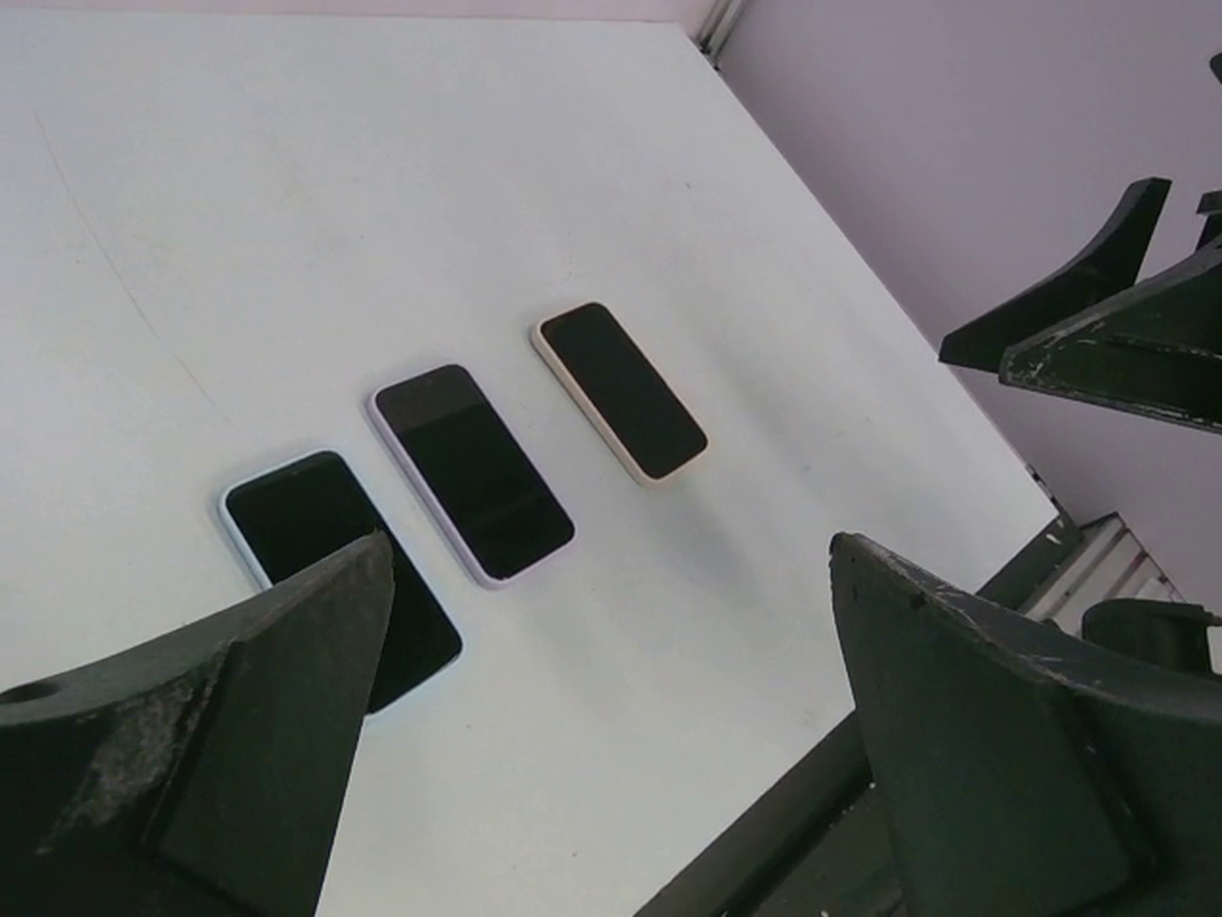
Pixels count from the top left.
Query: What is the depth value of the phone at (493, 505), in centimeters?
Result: 46.6 cm
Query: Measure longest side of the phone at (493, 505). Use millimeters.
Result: 144 mm
